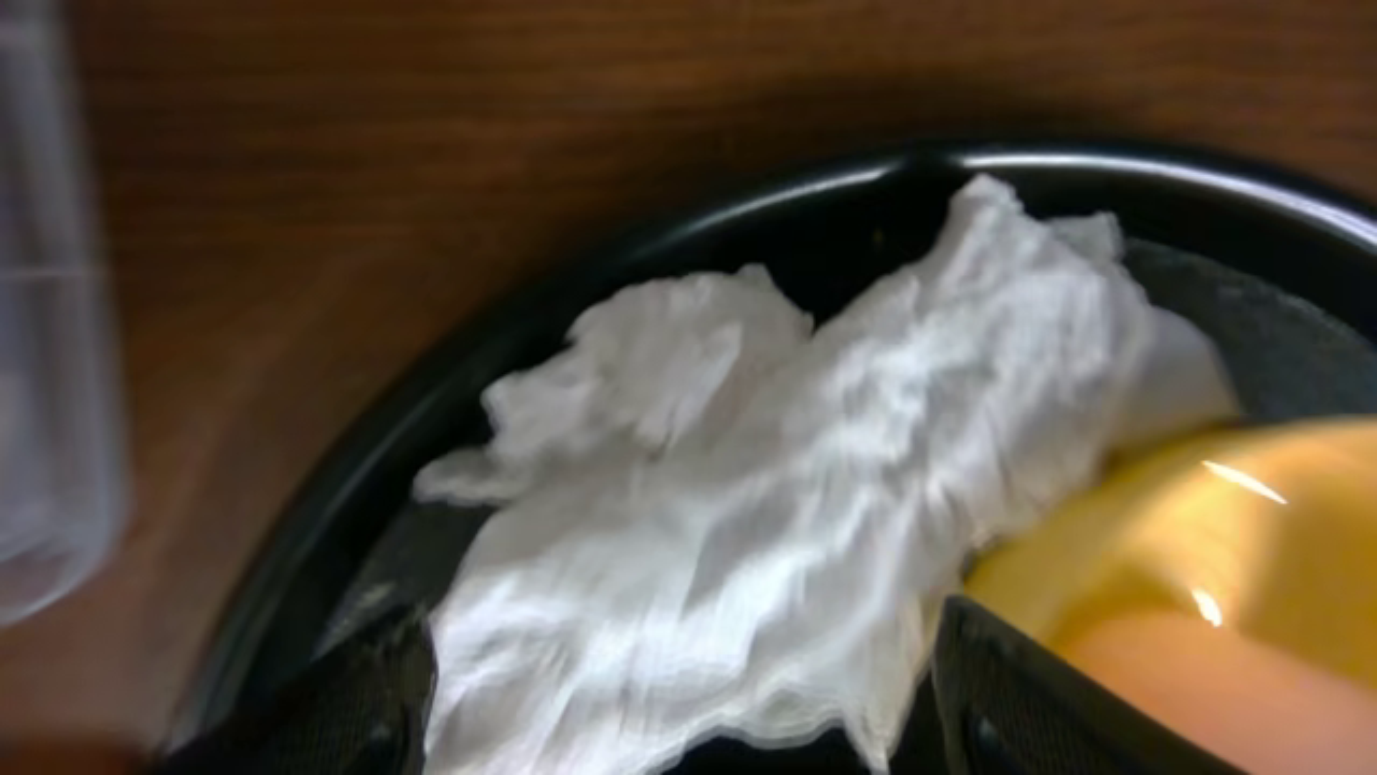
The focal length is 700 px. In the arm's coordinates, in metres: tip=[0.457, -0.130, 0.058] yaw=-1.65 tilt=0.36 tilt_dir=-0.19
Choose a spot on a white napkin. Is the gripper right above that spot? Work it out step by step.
White napkin: pixel (762, 476)
Spot straight below the gripper: (678, 571)
Gap right in the picture ≈ 0.014 m
Gap up in the picture ≈ 0.017 m
Picture right, in the arm's axes = (cos(yaw), sin(yaw)) = (cos(-1.65), sin(-1.65)) = (-0.079, -0.997)
Picture up, in the arm's axes = (-sin(yaw), cos(yaw)) = (0.997, -0.079)
Move = gap right × picture right + gap up × picture up = 0.014 × (-0.079, -0.997) + 0.017 × (0.997, -0.079) = (0.016, -0.015) m
New position = tip + move = (0.457, -0.130) + (0.016, -0.015) = (0.473, -0.145) m
Distance to move = √(0.016² + (-0.015)²) = 0.022 m
Lined up (within 0.02 m)? 0.022 ≥ 0.02, so no
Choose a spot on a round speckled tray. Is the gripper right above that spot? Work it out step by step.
Round speckled tray: pixel (366, 550)
Spot straight below the gripper: (678, 571)
Gap right in the picture ≈ -0.069 m
Gap up in the picture ≈ -0.007 m (measured in the arm's xy plane; from this camera angle, the point appears above the landing spot)
Picture right, in the arm's axes = (cos(yaw), sin(yaw)) = (cos(-1.65), sin(-1.65)) = (-0.079, -0.997)
Picture up, in the arm's axes = (-sin(yaw), cos(yaw)) = (0.997, -0.079)
Move = gap right × picture right + gap up × picture up = -0.069 × (-0.079, -0.997) + (-0.007) × (0.997, -0.079) = (-0.002, 0.069) m
New position = tip + move = (0.457, -0.130) + (-0.002, 0.069) = (0.455, -0.061) m
Distance to move = √((-0.002)² + 0.069²) = 0.069 m
Lined up (within 0.02 m)? 0.069 ≥ 0.02, so no
